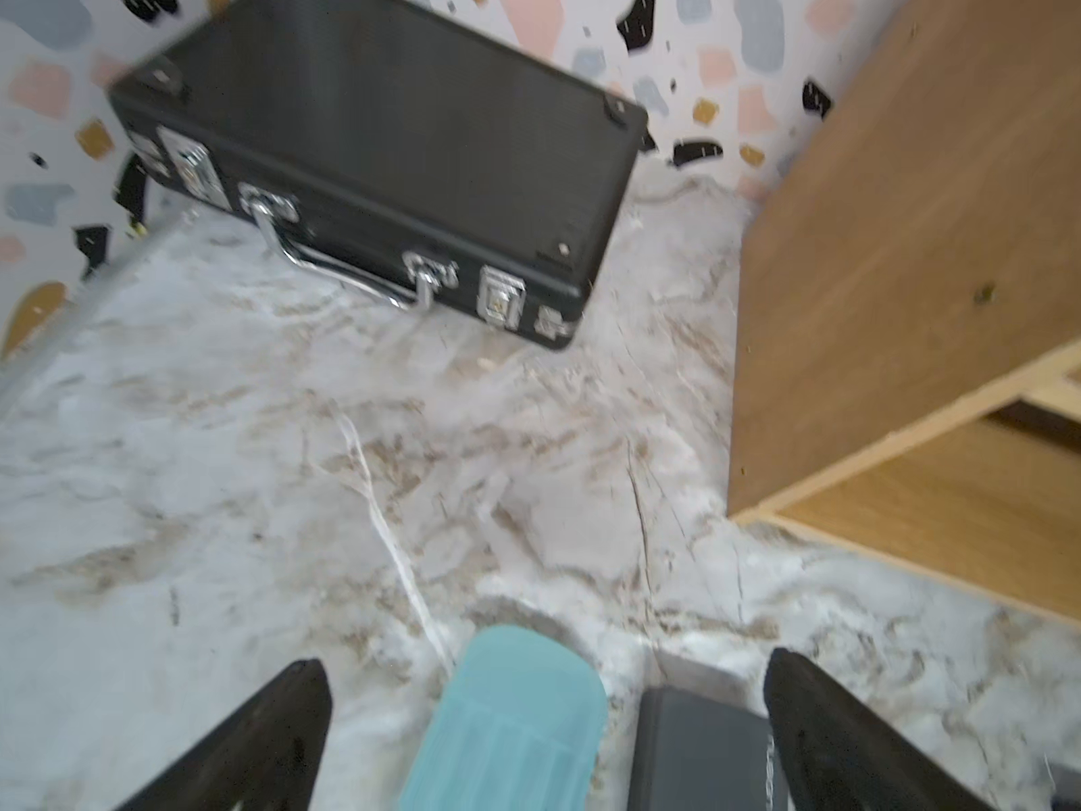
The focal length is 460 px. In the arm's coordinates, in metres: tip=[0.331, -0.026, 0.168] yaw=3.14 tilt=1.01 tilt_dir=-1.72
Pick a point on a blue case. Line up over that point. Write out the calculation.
Blue case: at (510, 730)
Going straight down, the gripper lands at: (479, 693)
Error right in the image ≈ 0.015 m
Error up in the image ≈ -0.015 m
Image right, in the arm's axes = (cos(yaw), sin(yaw)) = (cos(3.14), sin(3.14)) = (-1.000, 0.002)
Image up, in the arm's axes = (-sin(yaw), cos(yaw)) = (-0.002, -1.000)
Move = error right × image right + error up × image up = 0.015 × (-1.000, 0.002) + (-0.015) × (-0.002, -1.000) = (-0.015, 0.015) m
Goal = tip + move = (0.331, -0.026) + (-0.015, 0.015) = (0.316, -0.011) m
Length of the move = √((-0.015)² + 0.015²) = 0.021 m
Lined up already (within 0.02 m)? 0.021 ≥ 0.02, so no
